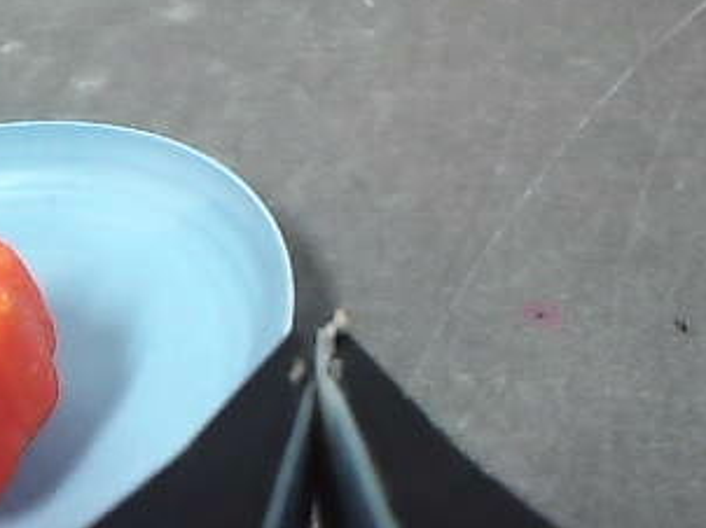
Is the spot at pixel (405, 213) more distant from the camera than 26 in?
No

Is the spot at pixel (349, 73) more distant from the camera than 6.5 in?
Yes

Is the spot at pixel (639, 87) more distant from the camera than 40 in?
No

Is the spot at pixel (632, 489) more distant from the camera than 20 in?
No

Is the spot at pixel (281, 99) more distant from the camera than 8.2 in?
Yes

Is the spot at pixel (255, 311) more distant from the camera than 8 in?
Yes

